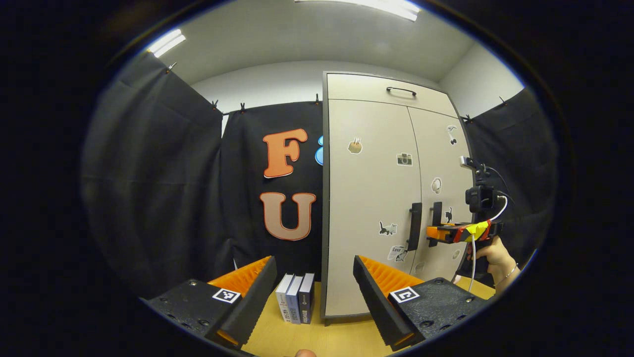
Measured from the camera, the farther of the spot at column 396, row 168 and the spot at column 232, row 143 is the spot at column 232, row 143.
The distance from the camera to the spot at column 314, row 265 is 81.0 cm.
Of the spot at column 270, row 65 and the spot at column 298, row 97, the lower depth value goes to the spot at column 298, row 97.
By my estimate, the spot at column 275, row 151 is 89.2 cm from the camera.
